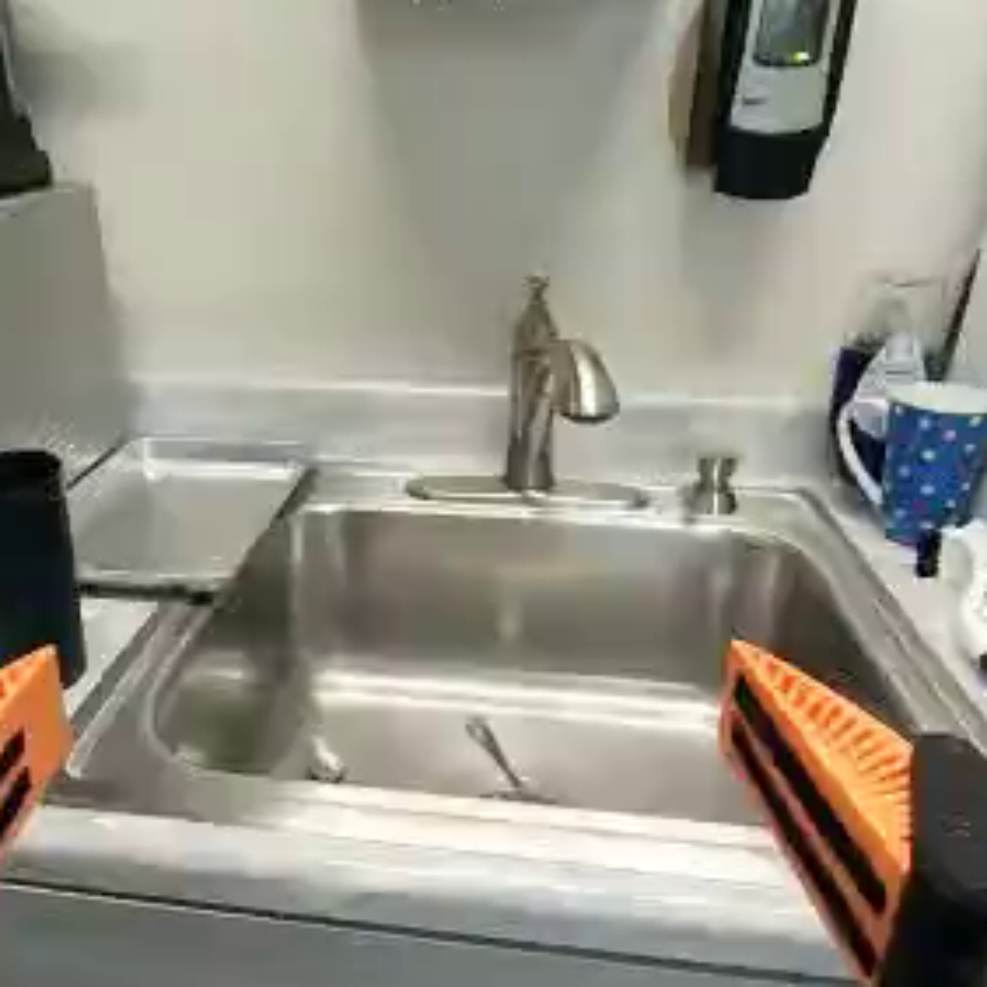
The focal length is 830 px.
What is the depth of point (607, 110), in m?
0.834
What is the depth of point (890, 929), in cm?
11.8
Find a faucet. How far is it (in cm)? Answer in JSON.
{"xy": [558, 376], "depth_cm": 67.7}
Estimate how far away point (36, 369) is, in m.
0.797
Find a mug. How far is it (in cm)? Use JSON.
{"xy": [950, 425], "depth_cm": 72.0}
